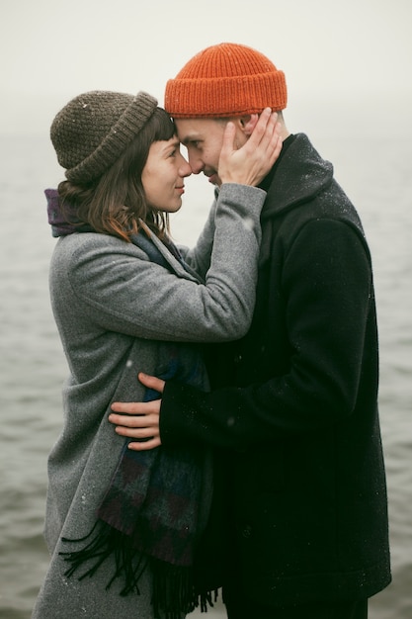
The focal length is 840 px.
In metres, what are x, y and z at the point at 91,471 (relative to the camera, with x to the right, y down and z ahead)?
(-0.33, 0.47, 2.45)

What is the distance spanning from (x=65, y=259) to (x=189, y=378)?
50 centimetres

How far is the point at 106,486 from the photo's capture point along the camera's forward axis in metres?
2.44

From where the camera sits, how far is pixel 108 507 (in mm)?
2400

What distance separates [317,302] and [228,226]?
36 cm

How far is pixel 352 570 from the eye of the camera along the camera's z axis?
7.88 feet

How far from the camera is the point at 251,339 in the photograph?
2.43 metres

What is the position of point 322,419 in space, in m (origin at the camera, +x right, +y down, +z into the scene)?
(0.32, 0.30, 2.30)

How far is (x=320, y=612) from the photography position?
2434mm

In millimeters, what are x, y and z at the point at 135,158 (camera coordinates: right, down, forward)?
(-209, -449, 2510)

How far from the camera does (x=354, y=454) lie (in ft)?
7.91

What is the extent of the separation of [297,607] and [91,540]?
0.63 m

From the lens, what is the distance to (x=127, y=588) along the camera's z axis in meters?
2.45

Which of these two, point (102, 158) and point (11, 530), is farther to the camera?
point (11, 530)

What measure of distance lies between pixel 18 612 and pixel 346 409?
245 cm

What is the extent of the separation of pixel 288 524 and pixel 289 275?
72cm

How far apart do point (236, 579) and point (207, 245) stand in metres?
1.16

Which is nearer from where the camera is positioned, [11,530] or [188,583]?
[188,583]

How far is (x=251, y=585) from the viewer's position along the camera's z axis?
2461 mm

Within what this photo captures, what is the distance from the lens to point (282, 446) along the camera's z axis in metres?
2.41

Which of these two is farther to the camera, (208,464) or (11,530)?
(11,530)
